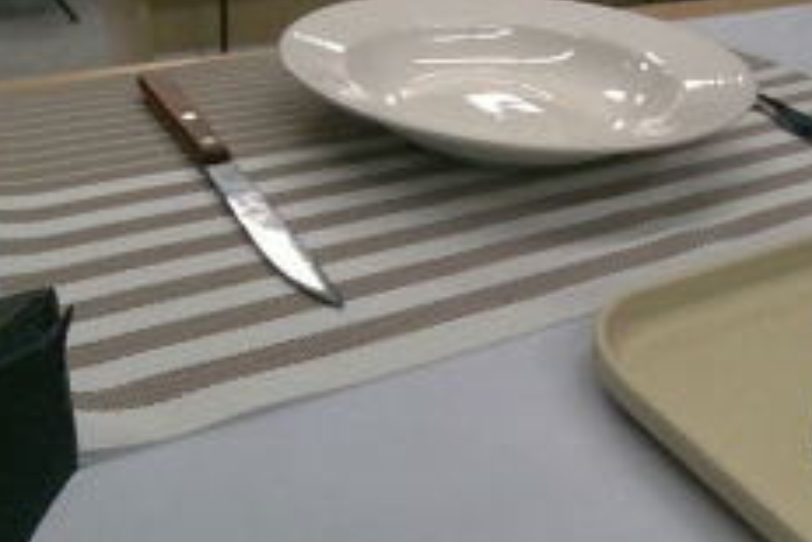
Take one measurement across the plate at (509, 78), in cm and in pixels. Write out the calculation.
True span ≈ 19.7 cm
Edges: (299, 78), (750, 78)
Span in the image = 750 − 299 = 451 px
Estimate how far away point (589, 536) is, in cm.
17.5
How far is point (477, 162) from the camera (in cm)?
31.9
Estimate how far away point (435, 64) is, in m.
0.400
